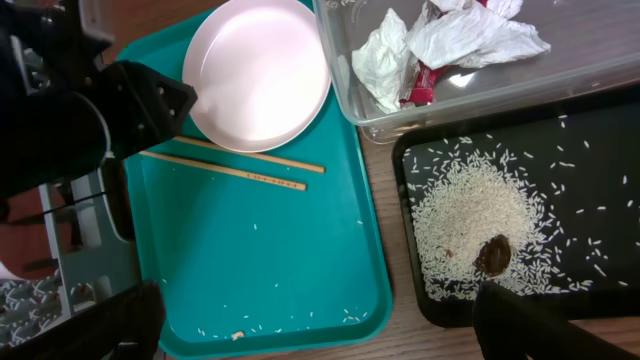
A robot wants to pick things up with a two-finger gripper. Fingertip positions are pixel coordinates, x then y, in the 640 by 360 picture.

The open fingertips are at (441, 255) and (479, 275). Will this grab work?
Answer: No

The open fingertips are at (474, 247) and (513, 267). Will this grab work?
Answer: Yes

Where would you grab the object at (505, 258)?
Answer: [[470, 246], [518, 265]]

